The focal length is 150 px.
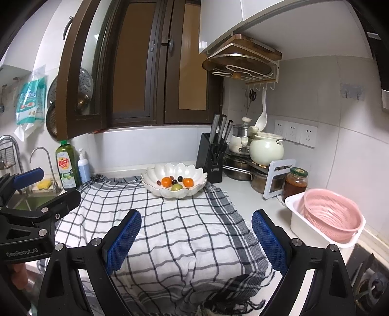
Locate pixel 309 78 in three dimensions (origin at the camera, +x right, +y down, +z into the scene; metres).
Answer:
(0.497, -0.392, 0.430)

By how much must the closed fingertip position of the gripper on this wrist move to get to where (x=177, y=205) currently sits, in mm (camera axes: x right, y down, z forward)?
(-71, 103, 402)

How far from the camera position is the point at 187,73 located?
2.439 feet

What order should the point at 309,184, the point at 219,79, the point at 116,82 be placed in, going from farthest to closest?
the point at 219,79, the point at 116,82, the point at 309,184

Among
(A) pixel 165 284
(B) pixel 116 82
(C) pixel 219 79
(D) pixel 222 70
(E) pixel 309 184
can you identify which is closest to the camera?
(A) pixel 165 284

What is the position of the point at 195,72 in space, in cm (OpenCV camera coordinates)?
(-0.6, -56.0, 76.2)

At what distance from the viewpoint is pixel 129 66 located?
671mm

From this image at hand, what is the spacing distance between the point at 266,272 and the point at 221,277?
11.0 cm

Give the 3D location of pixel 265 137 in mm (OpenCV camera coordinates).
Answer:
(273, -118, 545)

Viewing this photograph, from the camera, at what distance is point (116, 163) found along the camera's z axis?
700mm

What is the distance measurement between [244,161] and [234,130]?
178 millimetres

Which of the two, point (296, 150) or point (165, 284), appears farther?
point (296, 150)

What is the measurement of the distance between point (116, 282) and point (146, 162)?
61.2cm

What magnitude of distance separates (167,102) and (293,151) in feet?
2.271

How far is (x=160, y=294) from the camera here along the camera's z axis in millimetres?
233

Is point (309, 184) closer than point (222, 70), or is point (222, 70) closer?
point (309, 184)

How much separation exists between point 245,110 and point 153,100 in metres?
0.532

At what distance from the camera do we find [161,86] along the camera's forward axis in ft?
2.329

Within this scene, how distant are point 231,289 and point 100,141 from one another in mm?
785

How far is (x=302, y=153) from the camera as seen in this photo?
0.557 m

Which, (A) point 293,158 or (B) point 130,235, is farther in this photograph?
(A) point 293,158

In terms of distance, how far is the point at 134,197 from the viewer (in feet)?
1.847

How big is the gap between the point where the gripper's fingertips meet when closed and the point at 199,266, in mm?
250

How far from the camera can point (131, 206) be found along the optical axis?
0.505m

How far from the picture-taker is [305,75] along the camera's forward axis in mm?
443

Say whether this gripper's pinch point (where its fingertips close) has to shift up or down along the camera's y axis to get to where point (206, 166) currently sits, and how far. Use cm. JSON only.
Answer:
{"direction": "up", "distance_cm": 4.1}

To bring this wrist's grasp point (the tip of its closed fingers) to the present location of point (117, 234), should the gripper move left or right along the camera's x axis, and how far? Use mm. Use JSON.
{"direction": "left", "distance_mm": 51}
